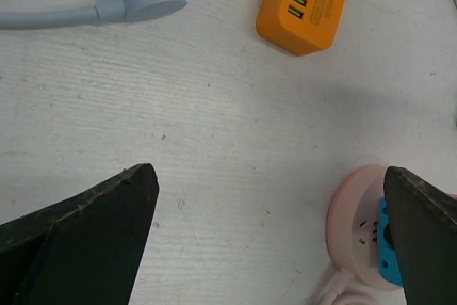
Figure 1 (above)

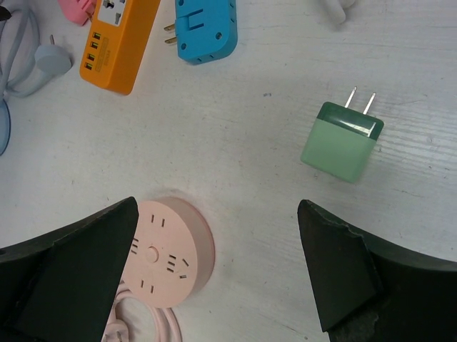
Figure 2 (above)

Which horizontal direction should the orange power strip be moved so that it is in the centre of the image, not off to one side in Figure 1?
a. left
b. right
a
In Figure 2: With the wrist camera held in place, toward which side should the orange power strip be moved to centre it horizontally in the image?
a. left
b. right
b
